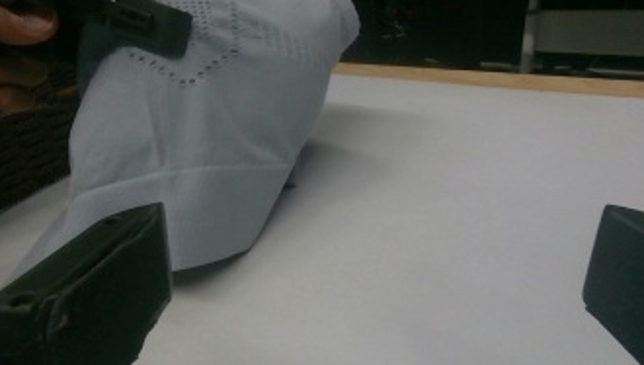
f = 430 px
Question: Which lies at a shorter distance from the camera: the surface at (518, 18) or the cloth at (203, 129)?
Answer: cloth at (203, 129)

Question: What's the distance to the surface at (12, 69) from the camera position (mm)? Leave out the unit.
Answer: 252

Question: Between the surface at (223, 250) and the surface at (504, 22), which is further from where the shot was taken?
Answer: surface at (504, 22)

